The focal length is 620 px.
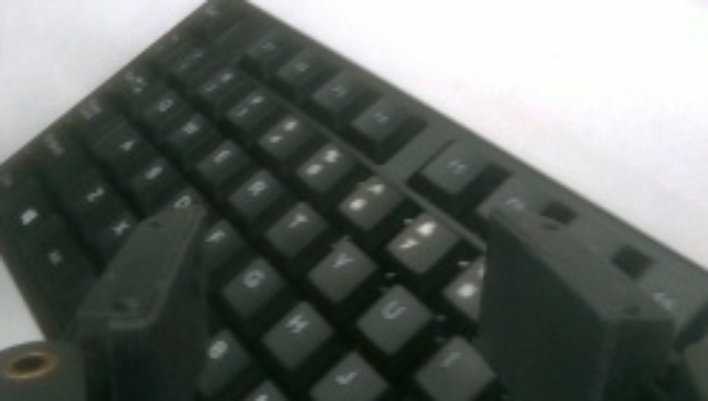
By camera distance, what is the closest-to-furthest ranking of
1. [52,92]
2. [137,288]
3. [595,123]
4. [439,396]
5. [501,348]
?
[137,288], [501,348], [439,396], [595,123], [52,92]

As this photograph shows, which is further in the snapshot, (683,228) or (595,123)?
(595,123)

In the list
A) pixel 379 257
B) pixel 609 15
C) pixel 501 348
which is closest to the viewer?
pixel 501 348

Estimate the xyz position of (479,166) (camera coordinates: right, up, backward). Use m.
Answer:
(0.032, 0.009, -0.164)

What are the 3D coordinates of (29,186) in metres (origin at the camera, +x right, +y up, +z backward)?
(-0.112, 0.005, -0.203)

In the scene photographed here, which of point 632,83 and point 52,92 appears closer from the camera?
point 632,83

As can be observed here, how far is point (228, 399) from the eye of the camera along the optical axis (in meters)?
0.14

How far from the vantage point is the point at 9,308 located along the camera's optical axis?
0.646ft

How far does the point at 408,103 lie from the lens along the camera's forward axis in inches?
7.32

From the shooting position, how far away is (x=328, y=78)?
201mm

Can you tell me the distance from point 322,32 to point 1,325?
0.16 m

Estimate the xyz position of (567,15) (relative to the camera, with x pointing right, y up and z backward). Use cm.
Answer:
(7.3, 6.4, -22.4)

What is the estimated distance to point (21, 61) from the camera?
283 mm

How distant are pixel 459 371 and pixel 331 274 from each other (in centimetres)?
3.9

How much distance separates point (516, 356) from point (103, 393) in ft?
0.19

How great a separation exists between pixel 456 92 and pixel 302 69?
0.05 m

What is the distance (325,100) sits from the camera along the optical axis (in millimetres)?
190

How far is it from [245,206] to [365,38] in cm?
9.7

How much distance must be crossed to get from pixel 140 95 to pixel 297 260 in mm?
98

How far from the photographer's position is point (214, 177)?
0.603 feet

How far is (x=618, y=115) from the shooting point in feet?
0.64

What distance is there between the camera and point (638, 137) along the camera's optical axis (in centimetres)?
18.8

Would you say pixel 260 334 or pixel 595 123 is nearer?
pixel 260 334
